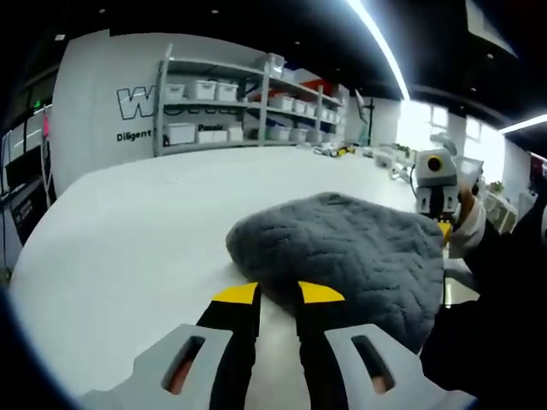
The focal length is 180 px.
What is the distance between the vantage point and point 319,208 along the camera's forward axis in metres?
0.209

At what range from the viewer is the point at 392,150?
1.001m

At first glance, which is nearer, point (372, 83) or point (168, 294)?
point (168, 294)

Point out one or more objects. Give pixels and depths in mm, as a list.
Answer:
- folded grey towel (342, 256): 119 mm
- white table (128, 222): 236 mm

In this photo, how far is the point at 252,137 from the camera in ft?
11.062

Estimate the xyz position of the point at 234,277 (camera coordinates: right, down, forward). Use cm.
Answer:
(-4.4, 7.6, 17.3)

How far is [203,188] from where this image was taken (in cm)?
41.6

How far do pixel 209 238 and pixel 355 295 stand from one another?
7.68 inches

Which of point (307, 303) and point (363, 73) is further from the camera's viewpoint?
point (363, 73)

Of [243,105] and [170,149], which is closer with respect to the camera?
[170,149]

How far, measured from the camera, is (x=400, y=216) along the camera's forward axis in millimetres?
168

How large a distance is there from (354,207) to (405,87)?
199.50 inches

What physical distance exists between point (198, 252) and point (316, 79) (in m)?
5.406

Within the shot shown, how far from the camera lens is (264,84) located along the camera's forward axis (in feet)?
7.830

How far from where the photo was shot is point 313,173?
626 millimetres

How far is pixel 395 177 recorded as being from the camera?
2.291 feet

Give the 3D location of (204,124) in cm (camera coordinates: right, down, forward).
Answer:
(-122.5, -135.3, 269.4)

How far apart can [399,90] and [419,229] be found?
20.206 feet
